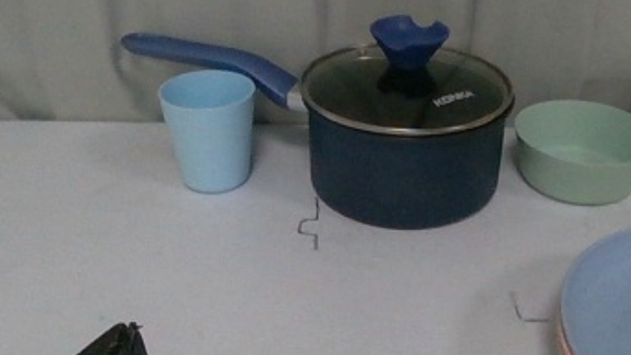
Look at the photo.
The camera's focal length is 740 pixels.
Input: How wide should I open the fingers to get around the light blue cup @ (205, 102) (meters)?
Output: approximately 0.06 meters
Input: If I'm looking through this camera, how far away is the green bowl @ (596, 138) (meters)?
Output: approximately 0.67 meters
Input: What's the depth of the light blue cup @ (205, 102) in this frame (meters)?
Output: approximately 0.62 meters
